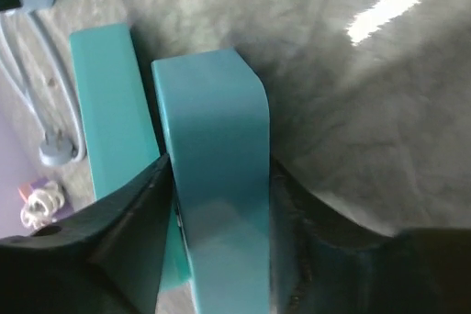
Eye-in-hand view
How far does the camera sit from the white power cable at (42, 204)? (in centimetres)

56.0 cm

